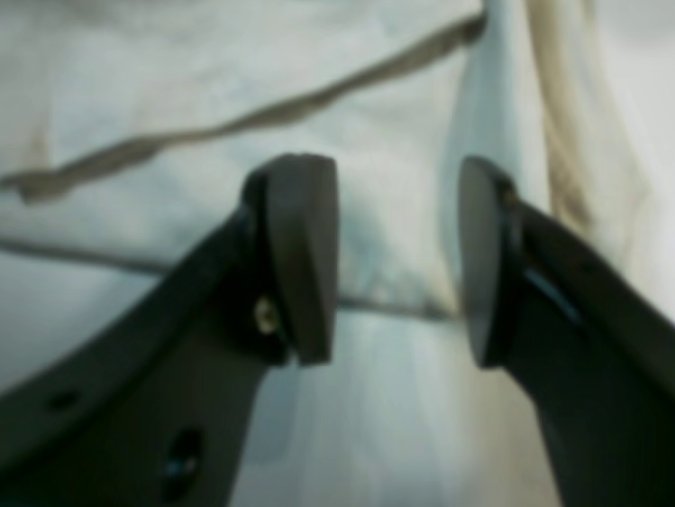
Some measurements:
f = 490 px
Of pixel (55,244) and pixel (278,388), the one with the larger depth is pixel (55,244).
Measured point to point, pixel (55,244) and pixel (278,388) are ten centimetres apart.
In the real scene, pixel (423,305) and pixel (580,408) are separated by eight centimetres, point to point.
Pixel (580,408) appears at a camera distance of seven centimetres.
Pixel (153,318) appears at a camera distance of eight centimetres.
